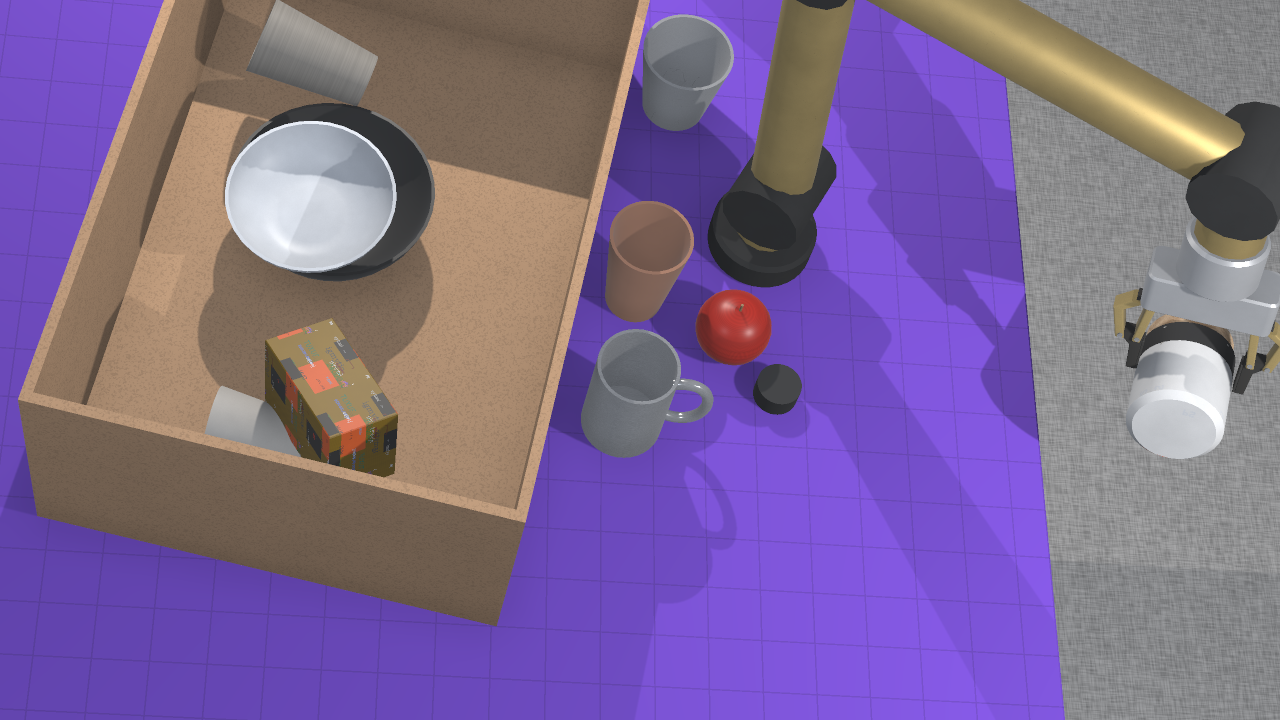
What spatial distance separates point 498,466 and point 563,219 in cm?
26.5

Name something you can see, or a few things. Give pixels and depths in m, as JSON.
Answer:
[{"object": "box", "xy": [330, 400], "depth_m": 1.940}]

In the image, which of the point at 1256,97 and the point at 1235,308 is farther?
the point at 1256,97

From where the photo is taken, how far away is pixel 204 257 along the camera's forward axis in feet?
7.04

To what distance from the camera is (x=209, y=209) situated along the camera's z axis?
2170 millimetres

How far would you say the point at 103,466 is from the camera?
1895 mm

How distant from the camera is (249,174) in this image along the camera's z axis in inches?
82.88

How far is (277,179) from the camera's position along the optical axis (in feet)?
6.96

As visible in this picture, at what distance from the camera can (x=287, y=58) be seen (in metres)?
2.13

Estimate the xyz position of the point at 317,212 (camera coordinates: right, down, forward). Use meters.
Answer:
(-0.287, -0.131, 2.113)

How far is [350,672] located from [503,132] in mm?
561

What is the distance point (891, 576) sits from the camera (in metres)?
2.11

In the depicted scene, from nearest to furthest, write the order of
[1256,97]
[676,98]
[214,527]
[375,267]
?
1. [214,527]
2. [375,267]
3. [676,98]
4. [1256,97]

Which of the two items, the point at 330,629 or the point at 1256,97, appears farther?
the point at 1256,97

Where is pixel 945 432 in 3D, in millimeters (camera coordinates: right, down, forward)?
(281, 67, 2184)

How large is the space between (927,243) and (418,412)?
0.53m

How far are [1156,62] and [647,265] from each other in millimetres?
1585

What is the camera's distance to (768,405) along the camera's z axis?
2.15 metres
